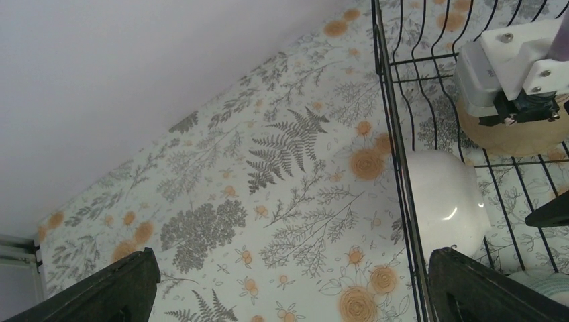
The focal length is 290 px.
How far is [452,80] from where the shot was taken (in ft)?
1.34

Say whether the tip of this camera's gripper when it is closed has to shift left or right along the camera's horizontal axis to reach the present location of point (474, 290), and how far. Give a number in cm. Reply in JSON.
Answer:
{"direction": "right", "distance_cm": 4.5}

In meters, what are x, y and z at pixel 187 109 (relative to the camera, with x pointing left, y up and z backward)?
(0.166, 0.085, -0.490)

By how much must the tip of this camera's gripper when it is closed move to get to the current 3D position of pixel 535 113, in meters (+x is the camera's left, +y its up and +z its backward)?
(-0.126, 0.058, -0.052)

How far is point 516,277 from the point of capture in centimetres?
26.4

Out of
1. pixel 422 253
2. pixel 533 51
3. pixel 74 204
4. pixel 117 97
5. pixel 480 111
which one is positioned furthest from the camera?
pixel 74 204

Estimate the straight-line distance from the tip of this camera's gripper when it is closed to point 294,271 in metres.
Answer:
0.27

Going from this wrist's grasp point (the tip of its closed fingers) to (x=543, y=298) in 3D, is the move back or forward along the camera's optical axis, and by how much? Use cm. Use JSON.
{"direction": "back", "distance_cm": 3.5}

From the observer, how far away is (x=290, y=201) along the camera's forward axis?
0.39 metres

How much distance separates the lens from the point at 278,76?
49.0 centimetres

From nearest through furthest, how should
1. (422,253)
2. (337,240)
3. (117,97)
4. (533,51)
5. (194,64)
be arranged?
(533,51), (422,253), (337,240), (117,97), (194,64)

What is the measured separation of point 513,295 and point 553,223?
0.20 metres

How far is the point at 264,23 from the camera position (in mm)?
456

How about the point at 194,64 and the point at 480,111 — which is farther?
the point at 194,64

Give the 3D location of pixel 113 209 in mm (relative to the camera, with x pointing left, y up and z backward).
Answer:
(271, -77, -452)

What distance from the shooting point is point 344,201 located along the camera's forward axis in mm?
370

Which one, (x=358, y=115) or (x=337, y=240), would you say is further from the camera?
(x=358, y=115)

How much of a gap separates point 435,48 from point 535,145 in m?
0.20

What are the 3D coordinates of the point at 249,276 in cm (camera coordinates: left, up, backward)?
(4.5, -14.4, -35.8)

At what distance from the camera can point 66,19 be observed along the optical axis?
308 mm

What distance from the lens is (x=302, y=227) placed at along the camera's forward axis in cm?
36.9

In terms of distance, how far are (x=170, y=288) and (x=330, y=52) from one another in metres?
0.43

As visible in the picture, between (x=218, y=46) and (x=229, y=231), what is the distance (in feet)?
0.90

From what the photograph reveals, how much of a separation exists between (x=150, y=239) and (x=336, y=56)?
0.40 metres

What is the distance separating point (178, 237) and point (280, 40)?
0.36m

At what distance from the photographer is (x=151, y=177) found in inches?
18.17

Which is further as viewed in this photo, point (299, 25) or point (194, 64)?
point (299, 25)
